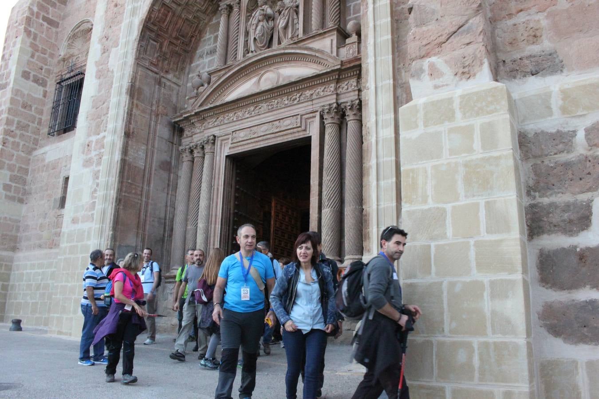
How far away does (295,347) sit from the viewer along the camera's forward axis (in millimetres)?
3691

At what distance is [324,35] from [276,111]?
70.4 inches

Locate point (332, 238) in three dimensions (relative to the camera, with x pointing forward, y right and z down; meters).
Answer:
(8.40, 0.59, 0.68)

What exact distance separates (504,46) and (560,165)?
3.90ft

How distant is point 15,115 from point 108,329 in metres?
12.3

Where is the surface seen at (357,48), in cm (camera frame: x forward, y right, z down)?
(898, 109, -283)

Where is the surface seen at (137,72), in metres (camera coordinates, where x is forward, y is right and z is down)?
(11.27, -3.82, -2.99)

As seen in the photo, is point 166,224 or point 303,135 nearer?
point 303,135

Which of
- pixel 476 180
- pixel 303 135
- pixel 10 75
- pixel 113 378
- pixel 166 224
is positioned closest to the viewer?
pixel 476 180

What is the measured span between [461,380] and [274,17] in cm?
958

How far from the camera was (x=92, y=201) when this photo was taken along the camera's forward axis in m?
10.8

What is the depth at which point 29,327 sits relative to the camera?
12320 mm

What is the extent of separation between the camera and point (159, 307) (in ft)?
34.1

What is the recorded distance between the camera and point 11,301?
1344cm

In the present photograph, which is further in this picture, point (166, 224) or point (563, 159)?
point (166, 224)

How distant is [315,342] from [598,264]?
81.6 inches

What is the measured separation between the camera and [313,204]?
8852mm

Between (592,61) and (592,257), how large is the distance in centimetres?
153

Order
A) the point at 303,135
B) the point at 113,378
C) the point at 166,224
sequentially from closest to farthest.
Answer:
the point at 113,378, the point at 303,135, the point at 166,224

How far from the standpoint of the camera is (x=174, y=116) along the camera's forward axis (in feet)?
38.4

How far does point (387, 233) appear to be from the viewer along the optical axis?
10.9 ft

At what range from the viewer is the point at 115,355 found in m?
4.77
